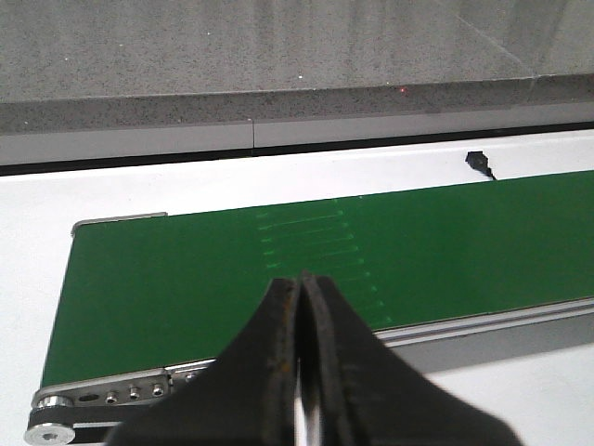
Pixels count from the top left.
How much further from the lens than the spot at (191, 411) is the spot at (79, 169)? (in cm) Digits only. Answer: 50.8
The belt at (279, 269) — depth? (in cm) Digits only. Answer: 36.8
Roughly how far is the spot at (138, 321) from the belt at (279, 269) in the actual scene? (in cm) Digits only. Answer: 11.2
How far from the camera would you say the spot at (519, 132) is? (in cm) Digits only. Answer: 67.7
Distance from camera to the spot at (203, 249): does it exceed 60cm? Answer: No.
